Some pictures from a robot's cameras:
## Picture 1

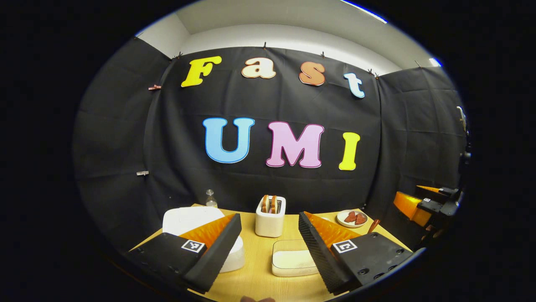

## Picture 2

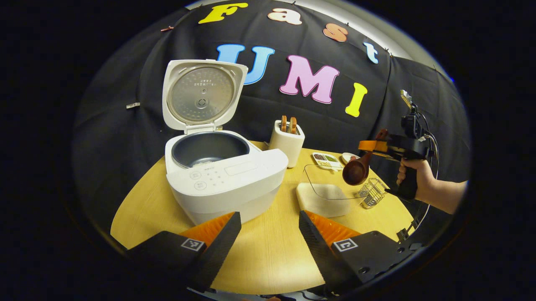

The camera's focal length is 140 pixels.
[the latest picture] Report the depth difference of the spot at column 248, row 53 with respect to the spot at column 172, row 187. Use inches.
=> 15.1 inches
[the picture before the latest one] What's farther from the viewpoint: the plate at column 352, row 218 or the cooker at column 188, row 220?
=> the plate
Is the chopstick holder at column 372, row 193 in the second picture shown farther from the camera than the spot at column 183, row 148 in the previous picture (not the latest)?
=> no
